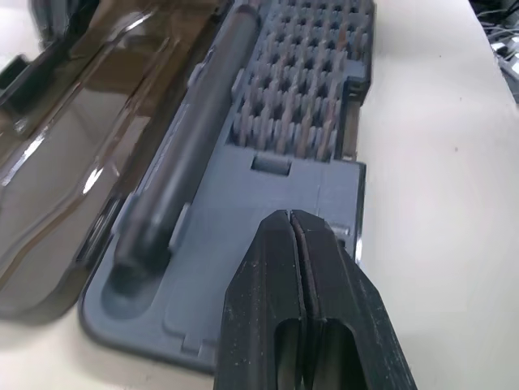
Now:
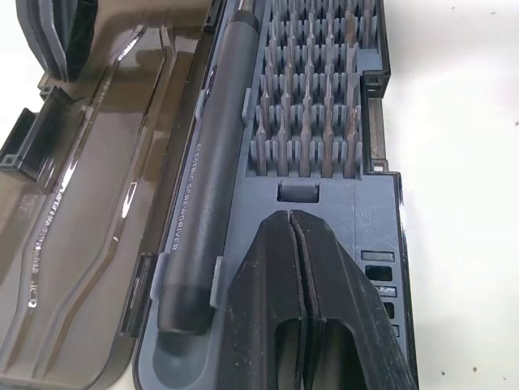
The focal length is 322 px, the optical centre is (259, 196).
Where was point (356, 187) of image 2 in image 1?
[325, 169]
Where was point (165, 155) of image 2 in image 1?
[149, 118]
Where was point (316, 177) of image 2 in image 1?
[290, 155]
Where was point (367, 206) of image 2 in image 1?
[333, 187]
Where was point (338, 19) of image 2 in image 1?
[333, 29]
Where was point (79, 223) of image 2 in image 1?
[49, 168]
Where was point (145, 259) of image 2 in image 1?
[113, 201]
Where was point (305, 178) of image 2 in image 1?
[280, 154]
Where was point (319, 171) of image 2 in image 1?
[294, 151]
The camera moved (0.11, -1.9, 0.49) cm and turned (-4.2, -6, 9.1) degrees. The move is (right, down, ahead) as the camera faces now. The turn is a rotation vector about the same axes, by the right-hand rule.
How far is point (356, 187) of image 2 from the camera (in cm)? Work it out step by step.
In image 1: (325, 169)
Lens distortion: small
Corrected for the turn = (325, 169) rotated by (4.2, 6, -9.1) degrees = (355, 131)
Shift in y = 131 - 187 = -56 px
Pixels from centre = 131 - 196 = -65 px
Depth = (focal length * move down - pixels from centre * move ahead) / shift = (322 * (-1.9) - (-65) * 0.49) / (-56) = (-611.8 - (-31.85)) / (-56) = -579.95 / (-56) = 10.4 cm
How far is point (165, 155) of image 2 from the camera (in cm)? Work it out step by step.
In image 1: (149, 118)
Lens distortion: small
Corrected for the turn = (149, 118) rotated by (4.2, 6, -9.1) degrees = (171, 111)
Shift in y = 111 - 155 = -44 px
Pixels from centre = 111 - 196 = -85 px
Depth = (focal length * move down - pixels from centre * move ahead) / shift = (322 * (-1.9) - (-85) * 0.49) / (-44) = (-611.8 - (-41.65)) / (-44) = -570.15 / (-44) = 13.0 cm
